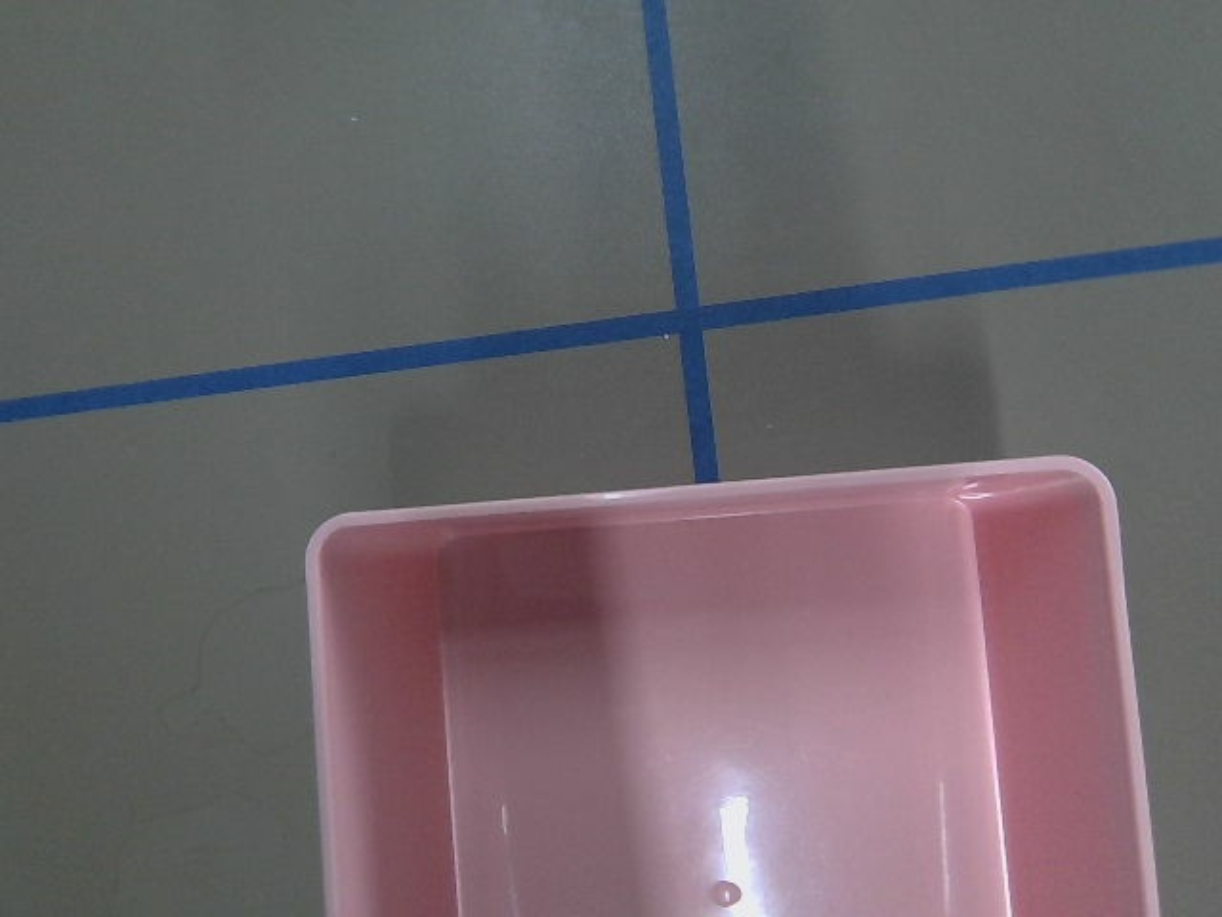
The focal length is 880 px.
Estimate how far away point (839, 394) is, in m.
0.368
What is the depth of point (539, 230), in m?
0.384
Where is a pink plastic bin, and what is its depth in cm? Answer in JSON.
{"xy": [837, 696], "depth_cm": 35.8}
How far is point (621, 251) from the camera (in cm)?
38.0
